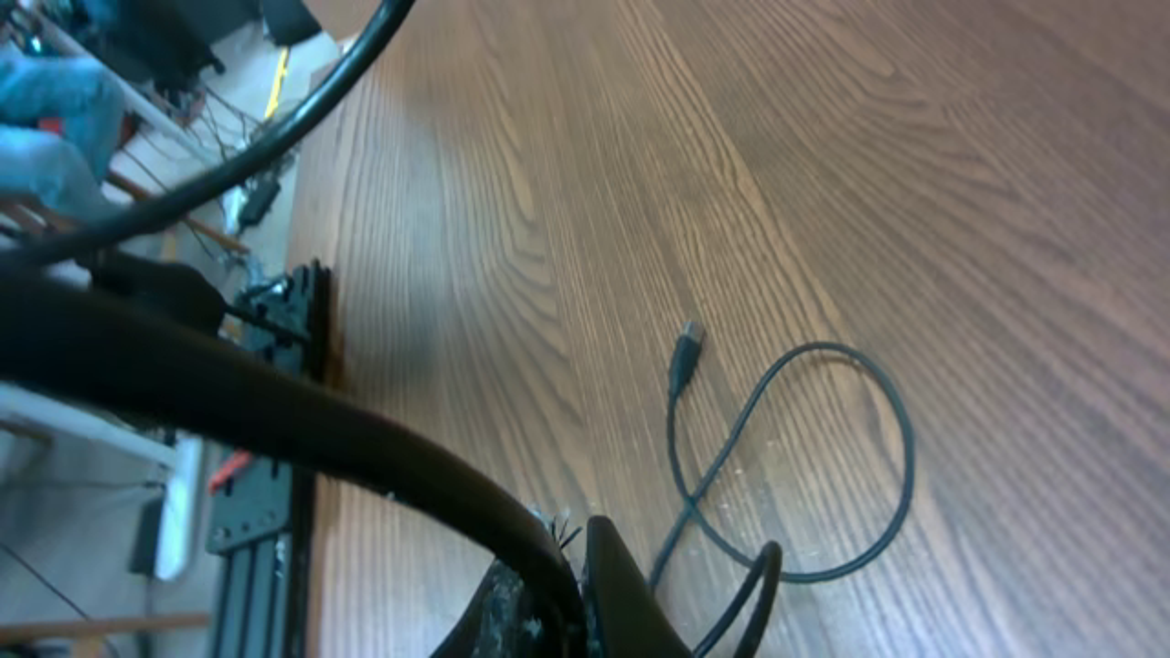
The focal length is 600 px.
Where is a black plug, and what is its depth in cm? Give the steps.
Pixel: (688, 346)
Edges: (674, 396), (696, 322)
Size in the image = √((696 − 674)² + (396 − 322)²) = 77 px
Real size ≈ 4.8 cm
Distance from the camera = focal length × real size / size in the image = 600 × 4.8 / 77 = 37.4 cm
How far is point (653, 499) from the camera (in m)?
0.328
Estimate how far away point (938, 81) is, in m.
0.403
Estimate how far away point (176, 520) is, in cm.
155.3
